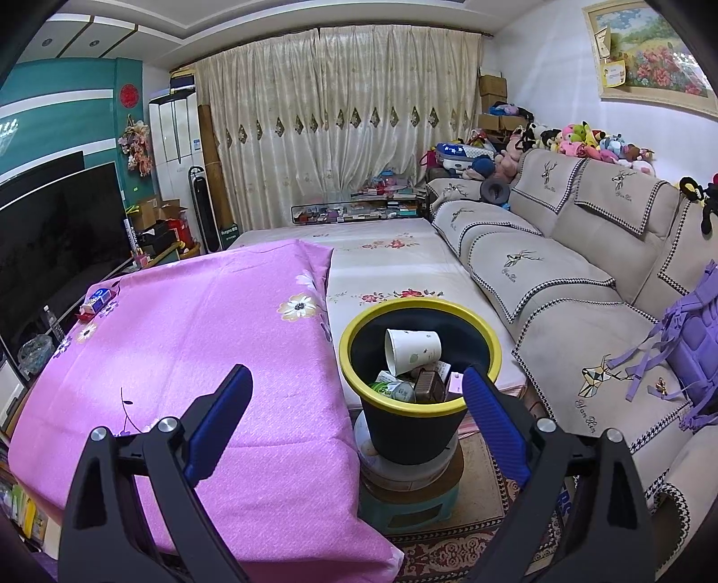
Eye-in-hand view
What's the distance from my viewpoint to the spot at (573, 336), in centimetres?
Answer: It's roughly 63.2cm from the lens.
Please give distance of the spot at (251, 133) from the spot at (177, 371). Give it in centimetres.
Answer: About 291.8cm.
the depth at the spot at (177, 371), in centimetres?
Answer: The camera is 29.5cm from the spot at (177, 371).
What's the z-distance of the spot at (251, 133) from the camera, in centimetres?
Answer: 242.2cm from the camera.
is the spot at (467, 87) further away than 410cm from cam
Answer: no
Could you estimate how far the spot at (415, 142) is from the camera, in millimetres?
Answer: Maybe 2506mm.
